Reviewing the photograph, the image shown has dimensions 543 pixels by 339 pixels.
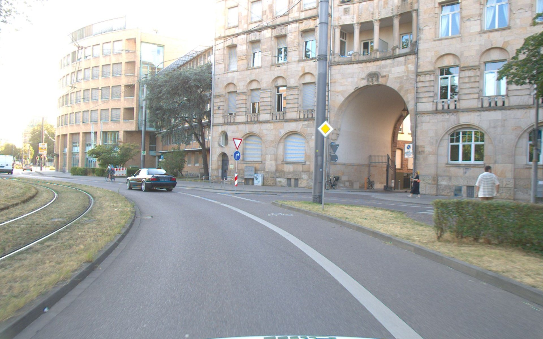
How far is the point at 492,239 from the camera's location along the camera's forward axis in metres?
8.66

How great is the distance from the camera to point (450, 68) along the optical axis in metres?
34.3

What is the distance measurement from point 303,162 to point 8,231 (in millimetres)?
29477

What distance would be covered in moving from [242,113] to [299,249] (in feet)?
113

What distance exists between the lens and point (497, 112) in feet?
94.5

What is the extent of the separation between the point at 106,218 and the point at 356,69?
27109 mm

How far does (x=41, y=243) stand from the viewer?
8.58 metres

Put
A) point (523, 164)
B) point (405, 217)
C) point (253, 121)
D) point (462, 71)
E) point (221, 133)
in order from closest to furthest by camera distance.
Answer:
point (405, 217) → point (523, 164) → point (462, 71) → point (253, 121) → point (221, 133)

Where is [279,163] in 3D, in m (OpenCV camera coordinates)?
(0.31, -0.26, 39.91)

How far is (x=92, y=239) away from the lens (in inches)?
354

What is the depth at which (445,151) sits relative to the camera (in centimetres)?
3099

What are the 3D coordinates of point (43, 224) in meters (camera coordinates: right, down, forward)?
(-5.65, 1.34, 11.08)

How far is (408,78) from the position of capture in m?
32.8

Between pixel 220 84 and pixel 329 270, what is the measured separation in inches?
1540

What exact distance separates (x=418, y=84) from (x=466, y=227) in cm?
2490

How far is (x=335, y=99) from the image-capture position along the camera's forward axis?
36.5m

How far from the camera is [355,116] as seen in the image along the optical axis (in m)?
39.5

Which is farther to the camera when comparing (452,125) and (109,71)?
(109,71)

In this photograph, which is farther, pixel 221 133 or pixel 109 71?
pixel 109 71

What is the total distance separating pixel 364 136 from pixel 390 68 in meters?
8.53

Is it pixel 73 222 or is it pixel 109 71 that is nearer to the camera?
pixel 73 222

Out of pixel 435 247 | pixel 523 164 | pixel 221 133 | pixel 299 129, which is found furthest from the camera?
pixel 221 133

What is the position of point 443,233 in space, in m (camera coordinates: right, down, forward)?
(3.36, 1.28, 9.16)
